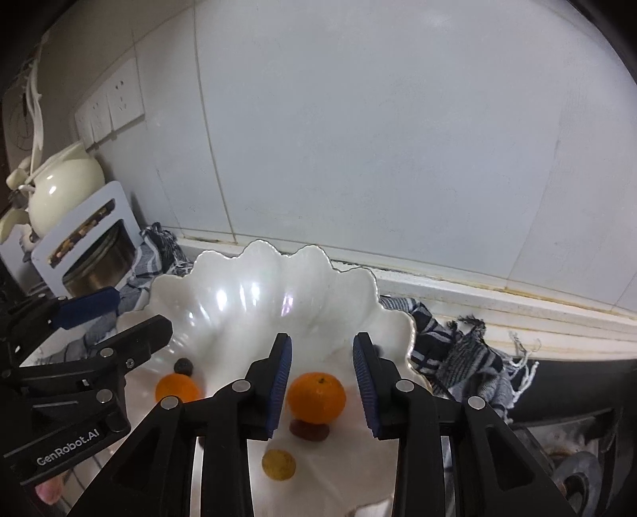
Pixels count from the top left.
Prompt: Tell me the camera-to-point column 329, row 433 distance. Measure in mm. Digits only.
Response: 171

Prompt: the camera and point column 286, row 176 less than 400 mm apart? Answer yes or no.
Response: Yes

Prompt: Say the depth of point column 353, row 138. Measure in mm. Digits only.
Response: 183

